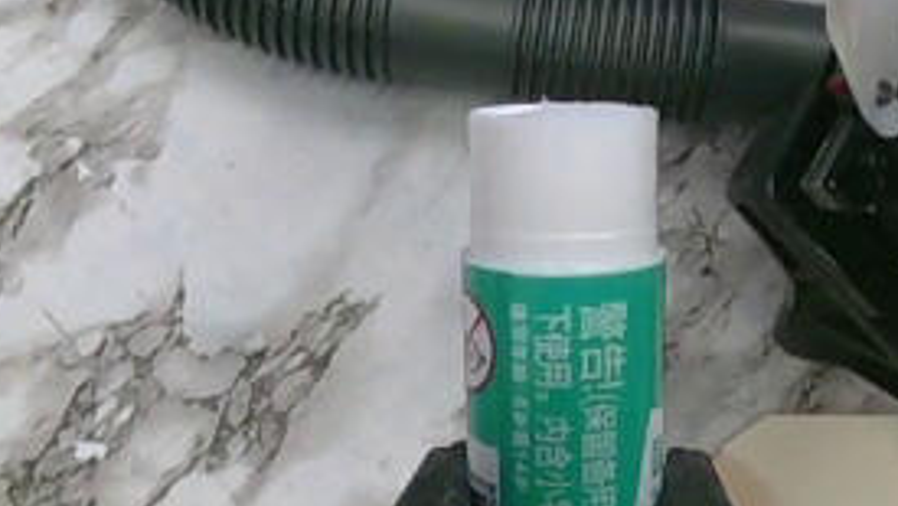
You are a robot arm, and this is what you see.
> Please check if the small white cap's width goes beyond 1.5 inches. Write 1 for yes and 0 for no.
0
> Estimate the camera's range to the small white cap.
Depth: 4.5 inches.
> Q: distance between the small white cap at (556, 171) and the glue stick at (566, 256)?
roughly 0.3 inches
